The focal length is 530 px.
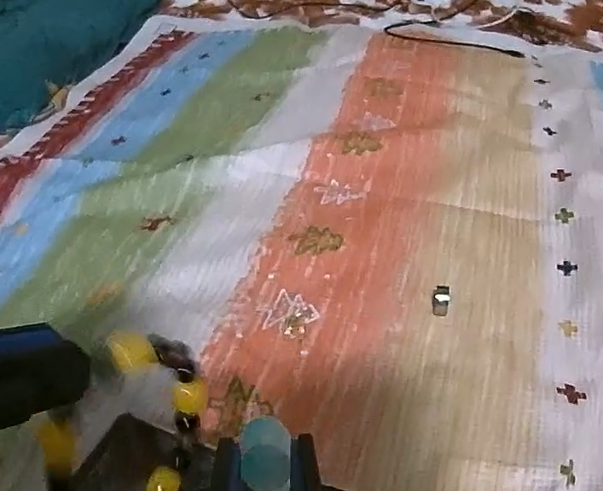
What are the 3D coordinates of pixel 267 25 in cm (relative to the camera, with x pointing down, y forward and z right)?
(-35.5, 78.9, -5.0)

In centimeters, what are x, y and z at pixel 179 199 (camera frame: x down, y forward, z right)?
(-4.2, 45.3, -10.6)

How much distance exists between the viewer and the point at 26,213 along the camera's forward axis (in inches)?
18.44

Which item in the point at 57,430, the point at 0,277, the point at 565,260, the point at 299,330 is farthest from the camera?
the point at 0,277

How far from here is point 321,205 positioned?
0.427 m

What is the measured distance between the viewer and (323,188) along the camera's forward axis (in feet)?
1.467

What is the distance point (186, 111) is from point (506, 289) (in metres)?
0.412

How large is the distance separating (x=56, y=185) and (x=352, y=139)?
29.8cm

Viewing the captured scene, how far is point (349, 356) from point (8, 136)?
1.802 feet

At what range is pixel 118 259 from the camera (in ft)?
1.311

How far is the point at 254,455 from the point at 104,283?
299 mm

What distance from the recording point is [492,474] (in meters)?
0.242

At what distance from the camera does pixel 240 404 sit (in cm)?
29.0

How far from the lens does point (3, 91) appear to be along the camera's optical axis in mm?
624

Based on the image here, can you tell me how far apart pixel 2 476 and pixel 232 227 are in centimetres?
25.2

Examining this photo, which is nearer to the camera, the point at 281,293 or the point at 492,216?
the point at 281,293

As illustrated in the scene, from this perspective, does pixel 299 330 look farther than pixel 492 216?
No

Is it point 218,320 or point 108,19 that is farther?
point 108,19

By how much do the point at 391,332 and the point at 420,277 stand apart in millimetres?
55

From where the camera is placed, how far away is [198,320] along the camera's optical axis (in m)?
0.342

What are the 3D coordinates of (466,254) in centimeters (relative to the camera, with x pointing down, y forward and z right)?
(0.4, 37.3, 12.1)

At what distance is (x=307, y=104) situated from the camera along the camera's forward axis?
1.852 ft

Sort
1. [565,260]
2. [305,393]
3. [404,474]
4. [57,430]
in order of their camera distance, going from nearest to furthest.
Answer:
1. [57,430]
2. [404,474]
3. [305,393]
4. [565,260]
